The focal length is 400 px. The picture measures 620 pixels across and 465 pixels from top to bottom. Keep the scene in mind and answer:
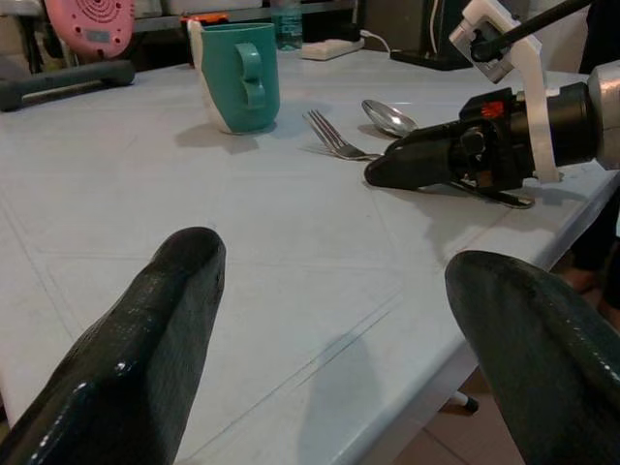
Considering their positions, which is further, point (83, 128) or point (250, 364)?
point (83, 128)

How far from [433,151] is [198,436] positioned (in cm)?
20.7

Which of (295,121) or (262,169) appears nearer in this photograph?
(262,169)

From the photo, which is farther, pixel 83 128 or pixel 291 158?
pixel 83 128

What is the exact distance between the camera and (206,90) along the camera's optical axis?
0.369m

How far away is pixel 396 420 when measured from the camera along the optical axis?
0.147m

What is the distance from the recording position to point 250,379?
15.3cm

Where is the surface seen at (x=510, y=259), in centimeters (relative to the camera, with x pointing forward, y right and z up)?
(8.7, 4.4, -0.6)

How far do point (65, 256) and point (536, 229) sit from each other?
11.02 inches

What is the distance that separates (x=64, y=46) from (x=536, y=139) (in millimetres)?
732

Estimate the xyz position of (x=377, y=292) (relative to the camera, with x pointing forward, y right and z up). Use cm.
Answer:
(19.3, 3.1, -3.0)

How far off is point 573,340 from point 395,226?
18.2 cm

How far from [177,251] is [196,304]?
0.042ft

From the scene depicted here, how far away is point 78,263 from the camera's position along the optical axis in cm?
22.2

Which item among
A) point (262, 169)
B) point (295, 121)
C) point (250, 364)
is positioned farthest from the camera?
point (295, 121)

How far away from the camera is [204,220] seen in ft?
0.838

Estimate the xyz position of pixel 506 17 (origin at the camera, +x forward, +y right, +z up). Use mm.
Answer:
(211, 104, 116)

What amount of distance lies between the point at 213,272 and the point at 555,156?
0.220 meters

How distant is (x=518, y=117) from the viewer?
0.230 metres

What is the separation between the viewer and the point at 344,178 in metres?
0.300

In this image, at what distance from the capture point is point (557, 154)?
227mm

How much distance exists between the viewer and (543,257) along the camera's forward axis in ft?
0.722

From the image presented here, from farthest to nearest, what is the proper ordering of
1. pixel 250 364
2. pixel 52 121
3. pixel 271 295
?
pixel 52 121 → pixel 271 295 → pixel 250 364
